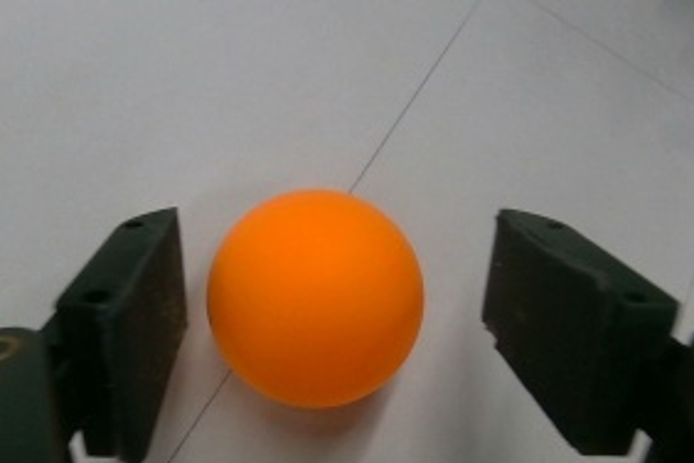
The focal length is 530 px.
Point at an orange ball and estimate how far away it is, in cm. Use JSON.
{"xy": [316, 279], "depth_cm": 8.3}
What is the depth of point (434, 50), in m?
0.157
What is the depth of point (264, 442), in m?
0.109
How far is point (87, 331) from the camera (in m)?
0.068
